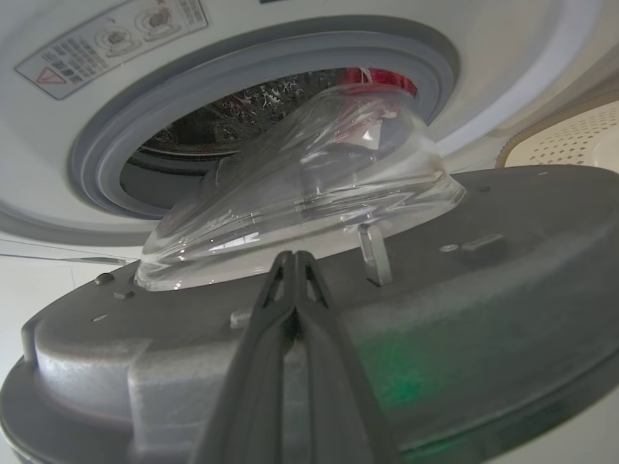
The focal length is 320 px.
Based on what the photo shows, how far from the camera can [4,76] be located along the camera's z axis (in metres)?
0.132

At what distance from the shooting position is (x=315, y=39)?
6.57 inches

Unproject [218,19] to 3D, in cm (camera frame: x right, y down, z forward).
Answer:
(-4.0, -9.4, 14.2)

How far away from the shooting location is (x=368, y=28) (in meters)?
0.170

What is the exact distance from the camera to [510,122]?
0.301 metres

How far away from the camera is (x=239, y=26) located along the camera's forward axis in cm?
14.9

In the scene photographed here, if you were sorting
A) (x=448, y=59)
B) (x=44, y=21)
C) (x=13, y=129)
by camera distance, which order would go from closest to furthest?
(x=44, y=21)
(x=13, y=129)
(x=448, y=59)

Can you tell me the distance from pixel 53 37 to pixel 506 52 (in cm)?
24.3

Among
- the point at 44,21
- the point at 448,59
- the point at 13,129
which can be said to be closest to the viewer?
the point at 44,21

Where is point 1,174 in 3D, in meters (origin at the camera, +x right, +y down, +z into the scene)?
(-0.209, -0.040, 0.195)

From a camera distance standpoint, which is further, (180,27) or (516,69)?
(516,69)

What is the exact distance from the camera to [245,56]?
163 millimetres

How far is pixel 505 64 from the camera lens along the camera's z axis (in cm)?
22.1

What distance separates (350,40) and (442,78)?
8.3 centimetres

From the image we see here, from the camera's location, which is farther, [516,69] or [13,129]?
[516,69]

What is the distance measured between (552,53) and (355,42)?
13.5 cm

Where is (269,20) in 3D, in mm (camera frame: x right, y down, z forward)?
(-19, -97, 150)

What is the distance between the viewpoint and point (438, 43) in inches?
7.54

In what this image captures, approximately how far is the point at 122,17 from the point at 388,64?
14.0cm

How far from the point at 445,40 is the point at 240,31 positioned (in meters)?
0.116

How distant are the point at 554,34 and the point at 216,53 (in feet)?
0.638

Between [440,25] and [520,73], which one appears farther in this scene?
[520,73]

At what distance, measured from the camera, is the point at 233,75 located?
0.548 feet
